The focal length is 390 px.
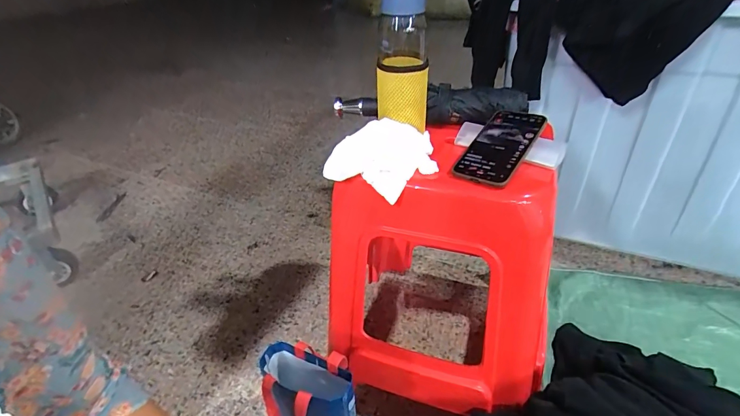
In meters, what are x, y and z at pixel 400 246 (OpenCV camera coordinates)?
(0.075, 0.094, 0.949)

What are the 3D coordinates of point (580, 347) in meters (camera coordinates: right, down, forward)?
(0.407, 0.270, 0.749)

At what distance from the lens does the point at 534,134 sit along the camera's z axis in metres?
0.53

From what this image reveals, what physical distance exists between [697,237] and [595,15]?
635 mm

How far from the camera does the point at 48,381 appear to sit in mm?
248

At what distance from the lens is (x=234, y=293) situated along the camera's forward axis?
1020 millimetres

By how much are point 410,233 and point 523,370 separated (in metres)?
0.29

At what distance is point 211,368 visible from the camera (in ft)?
2.77

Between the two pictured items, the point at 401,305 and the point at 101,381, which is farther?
the point at 401,305

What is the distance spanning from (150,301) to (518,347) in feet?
2.98

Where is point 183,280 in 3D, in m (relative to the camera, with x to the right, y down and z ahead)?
(-0.513, 0.200, 1.063)

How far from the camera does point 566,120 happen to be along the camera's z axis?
894mm

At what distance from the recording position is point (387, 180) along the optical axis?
526 millimetres

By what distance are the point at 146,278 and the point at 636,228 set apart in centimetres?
132.3

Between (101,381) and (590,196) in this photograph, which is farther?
(590,196)

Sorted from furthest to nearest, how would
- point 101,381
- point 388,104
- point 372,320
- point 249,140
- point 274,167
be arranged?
point 249,140
point 274,167
point 372,320
point 388,104
point 101,381

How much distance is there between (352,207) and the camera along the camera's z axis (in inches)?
21.81

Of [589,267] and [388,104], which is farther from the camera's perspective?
[589,267]

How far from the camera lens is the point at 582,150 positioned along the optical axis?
94.3cm

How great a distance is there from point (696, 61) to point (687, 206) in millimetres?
357

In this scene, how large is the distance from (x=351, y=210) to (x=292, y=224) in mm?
728

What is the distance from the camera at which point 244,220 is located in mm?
1275

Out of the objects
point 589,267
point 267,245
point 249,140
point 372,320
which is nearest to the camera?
point 372,320
